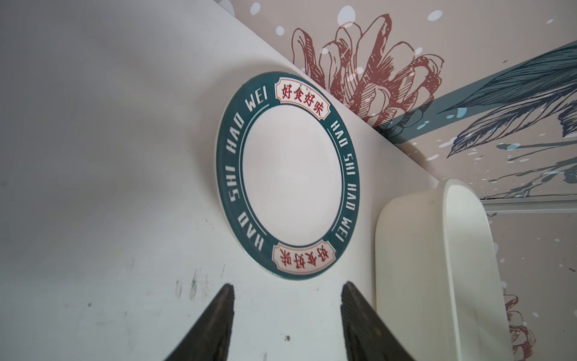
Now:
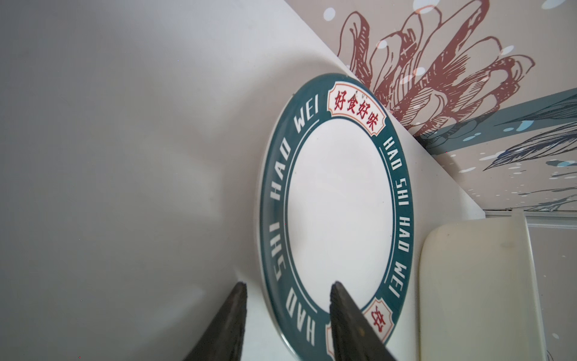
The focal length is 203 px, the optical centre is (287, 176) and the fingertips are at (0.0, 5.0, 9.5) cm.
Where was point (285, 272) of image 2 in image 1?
[239, 200]
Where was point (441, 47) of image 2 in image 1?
[369, 51]
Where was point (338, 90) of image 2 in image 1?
[284, 83]
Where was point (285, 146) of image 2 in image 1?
[238, 118]
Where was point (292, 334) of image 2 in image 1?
[244, 239]
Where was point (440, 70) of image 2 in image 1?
[375, 68]
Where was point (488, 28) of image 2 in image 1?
[397, 36]
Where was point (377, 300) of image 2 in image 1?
[323, 242]
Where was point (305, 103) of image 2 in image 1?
[254, 91]
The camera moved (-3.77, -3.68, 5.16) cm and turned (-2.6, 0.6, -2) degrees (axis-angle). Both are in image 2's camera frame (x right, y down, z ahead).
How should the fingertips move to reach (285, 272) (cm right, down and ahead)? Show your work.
Match in image 1: (239, 200)
Lens distortion: small
Without the rotation = (239, 200) rotated by (2.6, -0.6, 2) degrees = (236, 189)
Disparity in y = 189 - 272 = -83 px
Pixels from centre = 189 - 176 = 13 px
Depth = (focal length * move down - pixels from centre * move ahead) / disparity = (203 * (-3.68) - 13 * 5.16) / (-83) = (-747.04 - 67.08) / (-83) = -814.12 / (-83) = 9.8 cm
Right of the camera ~ -0.1 cm
Down from the camera ~ 4.4 cm
From the fingertips = (right, down, depth) - fingertips = (-0.1, 4.4, 9.8) - (0.0, 5.0, 9.5) = (-0.1, -0.6, 0.3) cm
Between the fingers? maybe
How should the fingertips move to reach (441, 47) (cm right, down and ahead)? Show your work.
Match in image 1: (369, 51)
Lens distortion: small
Without the rotation = (369, 51) rotated by (2.6, -0.6, 2) degrees = (373, 42)
Disparity in x = 373 - 441 = -68 px
Pixels from centre = 373 - 287 = 86 px
Depth = (focal length * move right - pixels from centre * move ahead) / disparity = (203 * (-3.77) - 86 * 5.16) / (-68) = (-765.31 - 443.76) / (-68) = -1209.07 / (-68) = 17.8 cm
Right of the camera ~ 13.6 cm
Down from the camera ~ -10.6 cm
From the fingertips = (right, down, depth) - fingertips = (13.6, -10.6, 17.8) - (0.0, 5.0, 9.5) = (13.6, -15.6, 8.3) cm
Between the fingers? no
